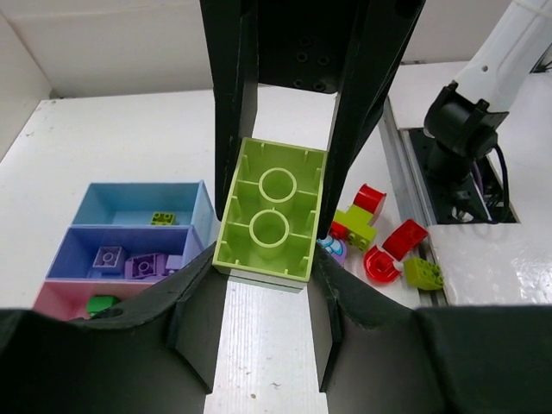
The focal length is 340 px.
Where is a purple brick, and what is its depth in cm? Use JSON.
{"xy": [109, 258], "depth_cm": 46.6}
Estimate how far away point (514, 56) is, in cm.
36.2
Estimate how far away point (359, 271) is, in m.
0.451
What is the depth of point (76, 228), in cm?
43.4
